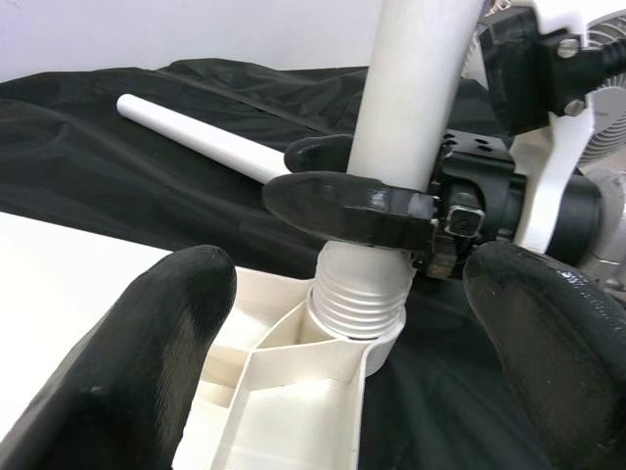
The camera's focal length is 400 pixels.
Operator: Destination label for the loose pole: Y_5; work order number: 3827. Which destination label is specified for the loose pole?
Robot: The destination label specified for the loose pole is Y_5.
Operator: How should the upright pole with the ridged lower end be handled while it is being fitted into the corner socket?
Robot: It should be kept aligned with the socket and turned gently so that the ridged end is not damaged.
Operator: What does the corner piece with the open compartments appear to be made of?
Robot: It appears to be made of moulded plastic.
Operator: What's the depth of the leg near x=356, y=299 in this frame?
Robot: 19.6 centimetres.
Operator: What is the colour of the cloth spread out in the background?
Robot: The cloth is black.
